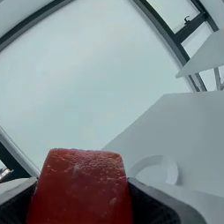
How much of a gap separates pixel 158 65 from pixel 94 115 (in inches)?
28.39

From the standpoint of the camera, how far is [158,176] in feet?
1.027

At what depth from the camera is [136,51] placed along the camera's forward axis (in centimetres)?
109.9

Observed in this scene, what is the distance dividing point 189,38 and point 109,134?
1284mm

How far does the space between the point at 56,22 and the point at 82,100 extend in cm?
67.6

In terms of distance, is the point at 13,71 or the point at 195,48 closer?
the point at 13,71

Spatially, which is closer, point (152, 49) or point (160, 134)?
point (160, 134)

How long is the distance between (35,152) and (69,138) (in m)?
0.293

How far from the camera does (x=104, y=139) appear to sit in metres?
1.052

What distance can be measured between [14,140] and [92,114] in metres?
0.640

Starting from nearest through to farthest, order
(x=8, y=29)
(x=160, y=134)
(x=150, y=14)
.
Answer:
(x=160, y=134) → (x=8, y=29) → (x=150, y=14)

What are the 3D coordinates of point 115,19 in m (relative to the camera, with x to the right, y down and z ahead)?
(0.058, -0.797, 1.029)

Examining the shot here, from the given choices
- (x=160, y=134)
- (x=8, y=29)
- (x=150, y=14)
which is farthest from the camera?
(x=150, y=14)

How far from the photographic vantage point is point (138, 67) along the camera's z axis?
111.2 centimetres

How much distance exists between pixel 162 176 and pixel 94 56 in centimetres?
94.1

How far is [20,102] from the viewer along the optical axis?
2.730 feet

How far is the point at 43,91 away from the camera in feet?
2.905

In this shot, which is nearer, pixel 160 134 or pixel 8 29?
pixel 160 134

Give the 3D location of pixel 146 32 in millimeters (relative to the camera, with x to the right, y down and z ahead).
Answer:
(339, -704, 1125)

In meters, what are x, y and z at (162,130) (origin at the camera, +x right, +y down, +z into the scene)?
(0.182, 0.063, 0.478)

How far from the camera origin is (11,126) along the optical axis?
2.673 feet

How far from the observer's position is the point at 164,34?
1100 millimetres

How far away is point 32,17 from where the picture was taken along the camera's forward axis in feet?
2.501
